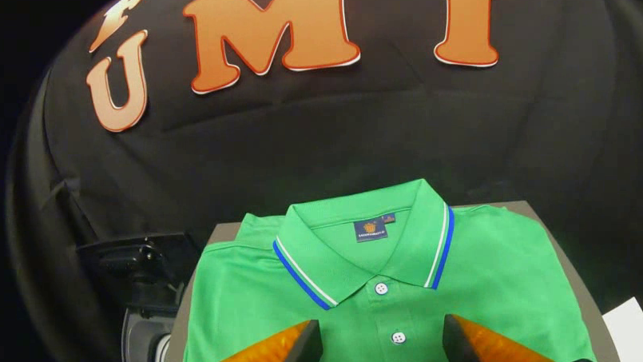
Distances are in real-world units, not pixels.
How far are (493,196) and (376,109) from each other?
47.5 cm

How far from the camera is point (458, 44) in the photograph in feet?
1.460

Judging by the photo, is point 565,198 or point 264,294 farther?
point 565,198

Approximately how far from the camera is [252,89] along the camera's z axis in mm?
543

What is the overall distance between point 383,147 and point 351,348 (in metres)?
0.547

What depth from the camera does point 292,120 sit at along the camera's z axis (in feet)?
1.920

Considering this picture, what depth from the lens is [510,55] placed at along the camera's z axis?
16.98 inches

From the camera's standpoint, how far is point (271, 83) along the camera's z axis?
1.755 feet

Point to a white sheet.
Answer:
[631,343]

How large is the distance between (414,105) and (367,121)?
117mm

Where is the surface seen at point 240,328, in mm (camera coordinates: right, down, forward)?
(-69, 119, 154)

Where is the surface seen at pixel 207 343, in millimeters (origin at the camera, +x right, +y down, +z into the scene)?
(-97, 130, 141)

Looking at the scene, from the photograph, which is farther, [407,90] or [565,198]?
[565,198]

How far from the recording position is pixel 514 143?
562 mm

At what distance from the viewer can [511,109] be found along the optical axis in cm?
51.2

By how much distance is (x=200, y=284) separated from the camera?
0.195 meters

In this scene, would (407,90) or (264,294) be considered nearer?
(264,294)

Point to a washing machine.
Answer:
(144, 323)

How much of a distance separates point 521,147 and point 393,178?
39.8 centimetres
